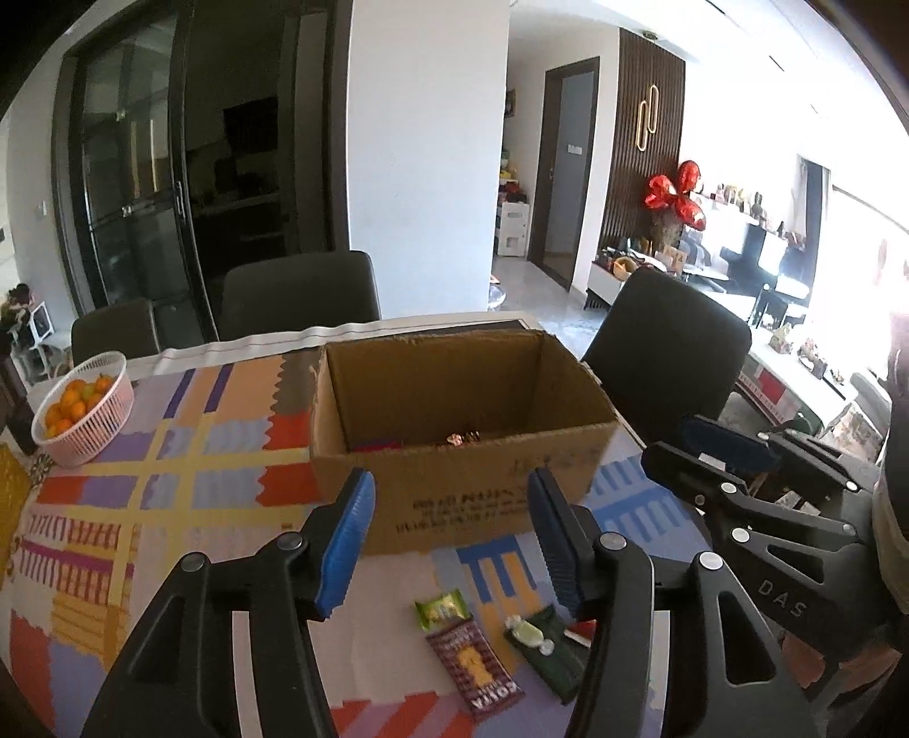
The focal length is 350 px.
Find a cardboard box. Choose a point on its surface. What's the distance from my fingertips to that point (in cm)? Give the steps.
Where the fingertips would meet: at (449, 477), depth ≈ 13.1 cm
Cardboard box: at (538, 408), depth ≈ 39.4 cm
Ahead = object depth - fingertip depth = 39.4 - 13.1 = 26.3 cm
Right of the fingertips ≈ 10.1 cm
Down from the fingertips ≈ -0.9 cm
Total distance = sqrt(ahead^2 + right^2 + down^2) = sqrt(26.3^2 + 10.1^2 + (-0.9)^2) = 28.2 cm
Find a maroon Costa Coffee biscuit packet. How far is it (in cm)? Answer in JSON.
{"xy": [465, 651], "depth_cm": 22.4}
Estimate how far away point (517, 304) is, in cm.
252.4
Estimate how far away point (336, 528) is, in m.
0.084
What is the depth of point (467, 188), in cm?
121.1
